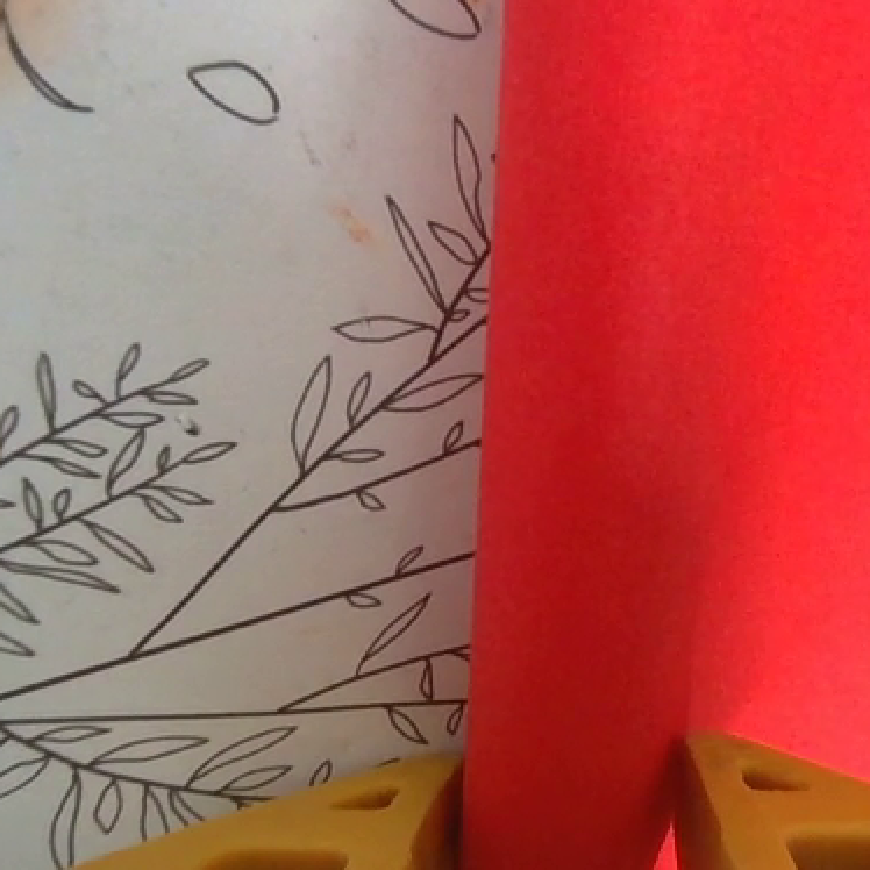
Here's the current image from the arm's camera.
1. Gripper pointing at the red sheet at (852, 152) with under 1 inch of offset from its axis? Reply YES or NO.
NO.
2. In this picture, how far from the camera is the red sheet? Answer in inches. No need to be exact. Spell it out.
Three inches.
